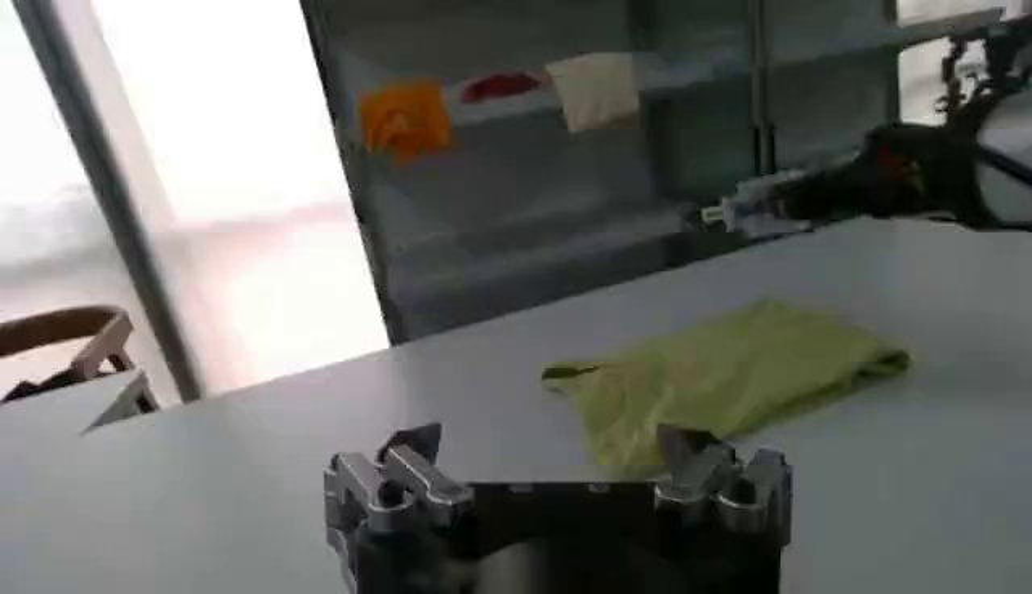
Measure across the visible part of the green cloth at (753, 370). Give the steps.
True span: about 26.7 cm
Opposite edges: (585, 423), (872, 334)
Span in pixels = sqrt((872 - 585)^2 + (423 - 334)^2) = 300 px
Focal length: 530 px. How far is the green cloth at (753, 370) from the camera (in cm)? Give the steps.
Depth = focal length * true span / span in pixels = 530 * 26.7 / 300 = 47.2 cm
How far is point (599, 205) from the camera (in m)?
1.654
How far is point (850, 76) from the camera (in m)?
1.797
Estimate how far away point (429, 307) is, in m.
1.591
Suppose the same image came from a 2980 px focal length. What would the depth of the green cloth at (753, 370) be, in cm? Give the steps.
Depth = focal length * true span / span in pixels = 2980 * 26.7 / 300 = 265.2 cm
